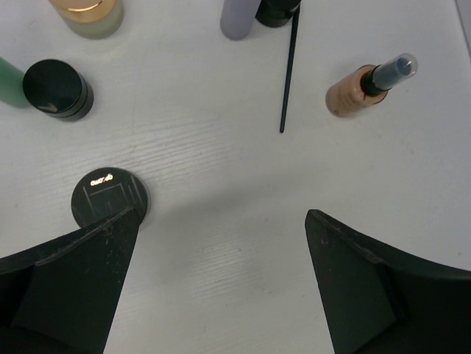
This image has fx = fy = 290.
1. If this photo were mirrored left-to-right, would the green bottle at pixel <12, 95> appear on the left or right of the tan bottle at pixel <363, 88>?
Right.
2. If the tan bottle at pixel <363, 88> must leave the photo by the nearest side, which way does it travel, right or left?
Right.
